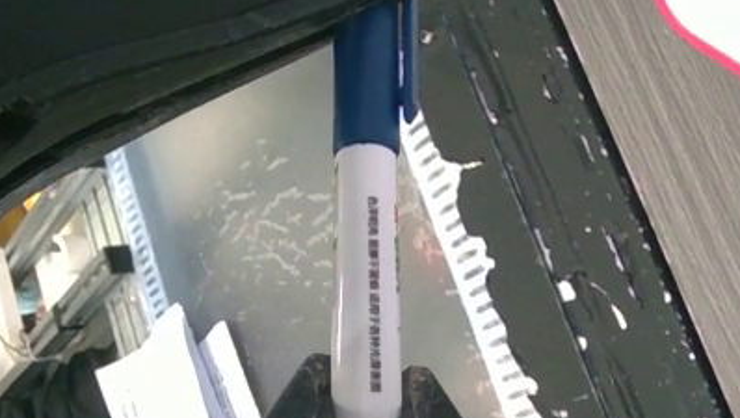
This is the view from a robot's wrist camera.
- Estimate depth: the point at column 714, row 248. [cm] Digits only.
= 38.0
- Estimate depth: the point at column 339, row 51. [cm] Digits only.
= 13.9
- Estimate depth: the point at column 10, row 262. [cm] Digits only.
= 97.4
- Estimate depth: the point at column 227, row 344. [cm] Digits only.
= 67.5
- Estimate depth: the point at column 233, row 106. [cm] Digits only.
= 66.3
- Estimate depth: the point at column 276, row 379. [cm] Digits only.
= 63.8
